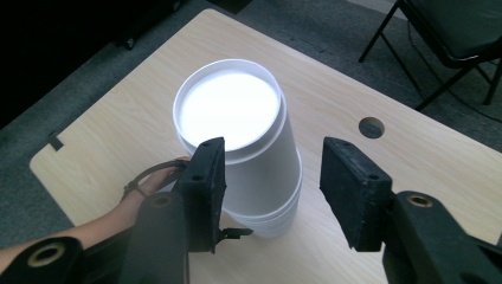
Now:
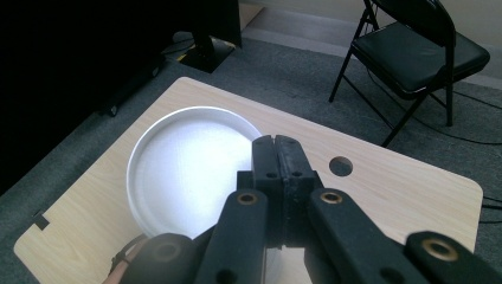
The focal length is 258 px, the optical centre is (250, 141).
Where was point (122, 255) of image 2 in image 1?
[135, 184]
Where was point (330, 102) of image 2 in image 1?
[360, 62]
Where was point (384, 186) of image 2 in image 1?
[415, 154]
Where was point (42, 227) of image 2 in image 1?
[56, 148]
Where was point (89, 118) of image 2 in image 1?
[105, 48]
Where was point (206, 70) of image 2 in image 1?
[231, 10]
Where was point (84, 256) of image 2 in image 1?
[96, 181]
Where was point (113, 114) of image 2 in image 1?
[129, 46]
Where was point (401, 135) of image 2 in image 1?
[431, 108]
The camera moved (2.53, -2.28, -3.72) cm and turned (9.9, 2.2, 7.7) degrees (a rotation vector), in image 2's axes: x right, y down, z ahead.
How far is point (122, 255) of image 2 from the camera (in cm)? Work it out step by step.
Same point in image 1: (135, 184)
Lens distortion: small
Corrected for the turn = (135, 184) rotated by (-9.9, -2.2, -7.7) degrees = (127, 250)
Shift in x = 127 - 122 = 5 px, too small to triangulate
Estimated depth ≈ 35.0 cm
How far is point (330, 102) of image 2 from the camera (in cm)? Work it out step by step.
Same point in image 1: (360, 62)
Lens distortion: small
Corrected for the turn = (360, 62) rotated by (-9.9, -2.2, -7.7) degrees = (336, 97)
Shift in x = 336 - 330 = 6 px, too small to triangulate
Estimated depth ≈ 151.7 cm
